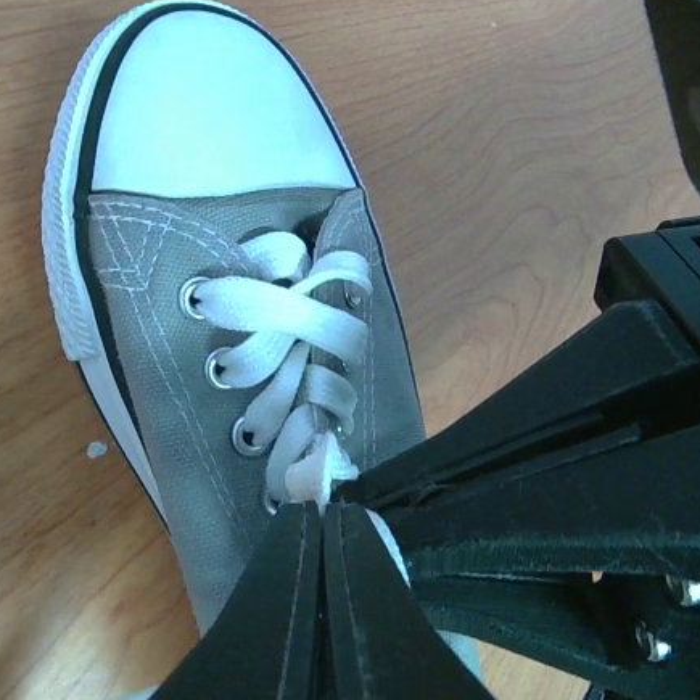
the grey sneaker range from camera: 13.3 centimeters
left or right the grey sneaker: Left
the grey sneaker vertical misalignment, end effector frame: 2.0 centimeters up
